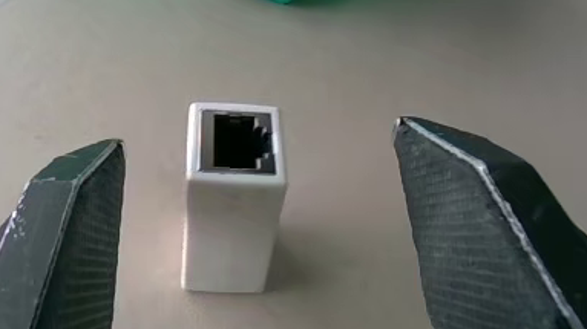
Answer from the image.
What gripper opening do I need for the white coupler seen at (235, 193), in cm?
1.7 centimeters
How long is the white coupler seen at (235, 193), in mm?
40 millimeters
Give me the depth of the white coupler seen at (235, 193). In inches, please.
4.3 inches
